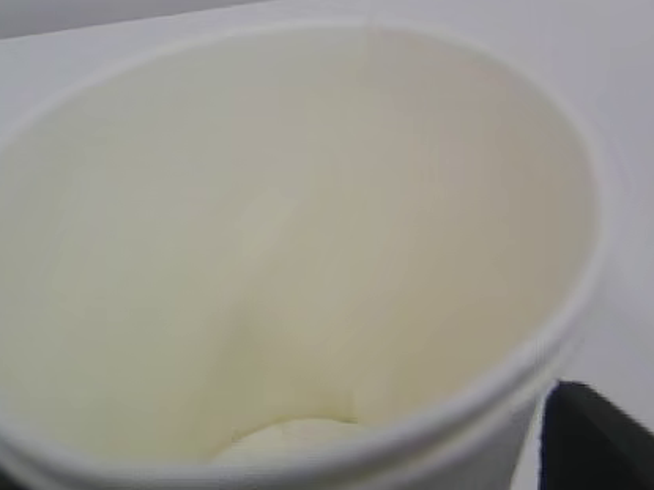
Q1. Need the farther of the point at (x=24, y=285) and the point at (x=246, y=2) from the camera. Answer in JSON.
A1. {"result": "point at (x=246, y=2)"}

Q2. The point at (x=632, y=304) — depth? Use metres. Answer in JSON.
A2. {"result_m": 0.179}

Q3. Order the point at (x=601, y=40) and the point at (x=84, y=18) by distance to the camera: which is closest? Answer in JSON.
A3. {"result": "point at (x=601, y=40)"}

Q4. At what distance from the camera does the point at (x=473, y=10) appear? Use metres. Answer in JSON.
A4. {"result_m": 0.305}

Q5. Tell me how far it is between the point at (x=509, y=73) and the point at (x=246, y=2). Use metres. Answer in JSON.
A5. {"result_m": 0.146}

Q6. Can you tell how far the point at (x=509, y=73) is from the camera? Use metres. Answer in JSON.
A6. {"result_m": 0.260}

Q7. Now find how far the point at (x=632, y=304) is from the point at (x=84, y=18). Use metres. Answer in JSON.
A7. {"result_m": 0.265}

